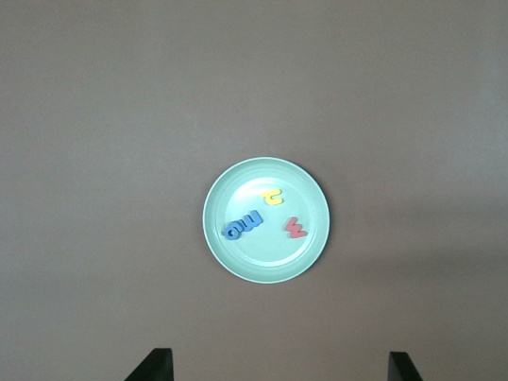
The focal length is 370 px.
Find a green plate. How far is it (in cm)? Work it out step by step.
Pixel: (265, 219)
Edges: (221, 175), (311, 265)
Size in pixels = sqrt((311 - 221)^2 + (265 - 175)^2) = 127 px
Real size ≈ 20.0 cm
Distance = focal length * real size / size in pixels = 370 * 20.0 / 127 = 58.3 cm
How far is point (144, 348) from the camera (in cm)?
63.5
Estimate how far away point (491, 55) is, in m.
0.559
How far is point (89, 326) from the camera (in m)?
0.631
